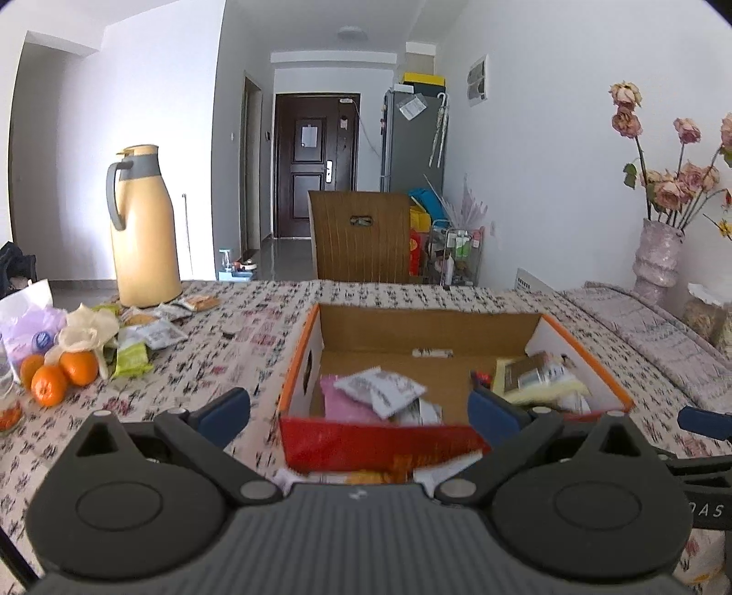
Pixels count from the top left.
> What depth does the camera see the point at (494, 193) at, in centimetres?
In this image, the depth of the point at (494, 193) is roughly 188.7 centimetres.
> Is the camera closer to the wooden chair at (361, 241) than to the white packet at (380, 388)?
no
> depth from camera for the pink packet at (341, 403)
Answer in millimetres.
The camera is separated from the pink packet at (341, 403) by 332 millimetres.
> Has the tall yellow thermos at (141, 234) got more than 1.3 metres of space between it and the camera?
no
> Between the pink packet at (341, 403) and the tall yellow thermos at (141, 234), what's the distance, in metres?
A string stretched from the pink packet at (341, 403) to the tall yellow thermos at (141, 234) would measure 0.487 metres.
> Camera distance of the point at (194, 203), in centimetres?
From the lens, the point at (194, 203) is about 249.1 centimetres away.
